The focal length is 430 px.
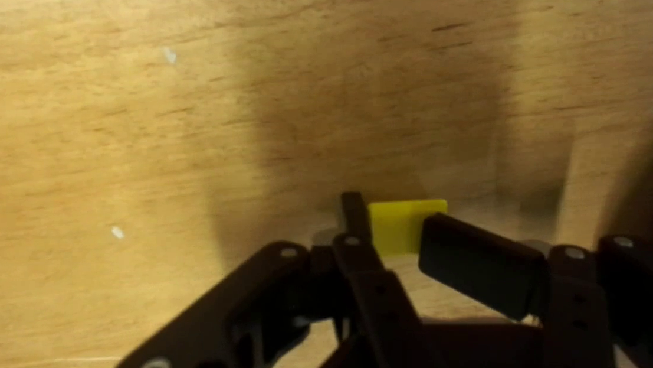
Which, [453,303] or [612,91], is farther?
[453,303]

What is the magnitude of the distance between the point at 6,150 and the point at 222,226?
0.080m

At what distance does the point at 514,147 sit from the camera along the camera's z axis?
0.160 metres

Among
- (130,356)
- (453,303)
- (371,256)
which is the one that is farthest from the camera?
(453,303)

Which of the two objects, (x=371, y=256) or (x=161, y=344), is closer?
(x=161, y=344)

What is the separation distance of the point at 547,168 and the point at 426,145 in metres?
0.048

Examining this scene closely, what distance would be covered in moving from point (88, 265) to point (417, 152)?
0.137m

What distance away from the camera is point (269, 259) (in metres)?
0.114

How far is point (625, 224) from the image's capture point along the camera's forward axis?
0.575ft

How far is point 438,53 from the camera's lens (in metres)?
0.146

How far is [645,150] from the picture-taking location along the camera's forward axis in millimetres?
163

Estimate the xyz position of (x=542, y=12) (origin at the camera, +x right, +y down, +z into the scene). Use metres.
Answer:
(0.070, -0.056, 0.142)

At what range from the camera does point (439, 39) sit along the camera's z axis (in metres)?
0.144

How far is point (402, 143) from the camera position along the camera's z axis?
0.158 m

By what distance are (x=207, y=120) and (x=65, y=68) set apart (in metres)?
0.048

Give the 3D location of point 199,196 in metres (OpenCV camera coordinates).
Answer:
(-0.048, 0.005, 0.163)

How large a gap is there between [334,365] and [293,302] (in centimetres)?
3.5

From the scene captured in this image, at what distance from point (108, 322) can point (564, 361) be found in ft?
0.576

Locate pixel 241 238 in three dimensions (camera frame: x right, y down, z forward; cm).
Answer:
(-3.4, 2.2, 17.0)

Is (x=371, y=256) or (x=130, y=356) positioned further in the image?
(x=371, y=256)

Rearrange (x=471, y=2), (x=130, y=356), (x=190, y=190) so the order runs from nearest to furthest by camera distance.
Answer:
1. (x=130, y=356)
2. (x=471, y=2)
3. (x=190, y=190)

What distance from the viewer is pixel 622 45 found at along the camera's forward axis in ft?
0.484

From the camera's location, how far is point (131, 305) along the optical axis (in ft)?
0.593
